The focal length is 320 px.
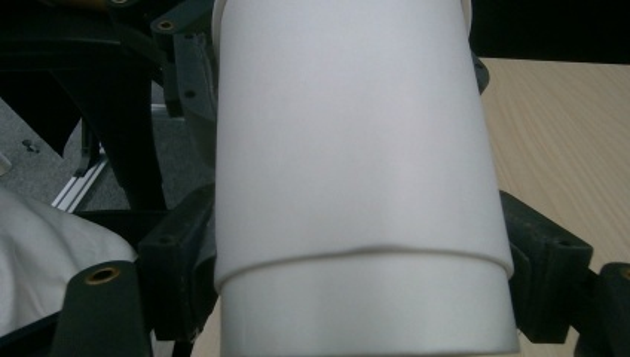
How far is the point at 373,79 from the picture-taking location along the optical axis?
63 mm

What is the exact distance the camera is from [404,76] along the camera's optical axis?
0.064 m

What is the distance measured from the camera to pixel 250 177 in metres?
0.064

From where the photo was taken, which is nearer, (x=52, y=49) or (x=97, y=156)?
(x=52, y=49)

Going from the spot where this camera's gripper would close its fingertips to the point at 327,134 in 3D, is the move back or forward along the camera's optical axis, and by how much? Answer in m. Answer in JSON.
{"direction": "back", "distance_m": 0.052}

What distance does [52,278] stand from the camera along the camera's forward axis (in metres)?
0.260

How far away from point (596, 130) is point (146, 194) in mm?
529

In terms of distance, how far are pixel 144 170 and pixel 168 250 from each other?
402mm

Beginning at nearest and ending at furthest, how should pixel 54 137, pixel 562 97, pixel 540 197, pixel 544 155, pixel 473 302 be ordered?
pixel 473 302, pixel 540 197, pixel 544 155, pixel 562 97, pixel 54 137

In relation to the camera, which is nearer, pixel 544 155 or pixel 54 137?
pixel 544 155

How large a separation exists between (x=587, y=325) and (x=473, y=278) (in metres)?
0.027

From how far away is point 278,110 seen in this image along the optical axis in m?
0.064

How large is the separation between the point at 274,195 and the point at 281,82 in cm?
2.3

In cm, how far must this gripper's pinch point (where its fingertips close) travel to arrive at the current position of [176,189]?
96.6

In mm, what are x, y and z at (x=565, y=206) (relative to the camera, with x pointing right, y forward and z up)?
(199, 255, -22)

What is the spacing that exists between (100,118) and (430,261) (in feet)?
1.312

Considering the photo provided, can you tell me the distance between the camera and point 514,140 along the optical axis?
30.4 centimetres

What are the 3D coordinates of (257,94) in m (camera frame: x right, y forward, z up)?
(-0.012, 0.068, 0.018)

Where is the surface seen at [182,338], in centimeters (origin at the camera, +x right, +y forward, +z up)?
(-2.8, 6.8, -3.4)

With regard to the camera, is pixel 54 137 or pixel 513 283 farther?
pixel 54 137

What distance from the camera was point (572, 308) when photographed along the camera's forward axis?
66mm

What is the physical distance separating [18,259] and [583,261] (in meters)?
0.351

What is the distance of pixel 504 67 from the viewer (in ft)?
1.271

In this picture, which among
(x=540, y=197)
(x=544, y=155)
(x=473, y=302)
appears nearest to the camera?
(x=473, y=302)

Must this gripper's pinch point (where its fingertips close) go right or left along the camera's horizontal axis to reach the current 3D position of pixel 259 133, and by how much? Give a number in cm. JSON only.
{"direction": "left", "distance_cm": 2.0}

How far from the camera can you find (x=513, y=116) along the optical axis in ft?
1.071

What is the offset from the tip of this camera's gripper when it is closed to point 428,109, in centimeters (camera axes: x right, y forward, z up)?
(1.4, -4.9, 2.0)
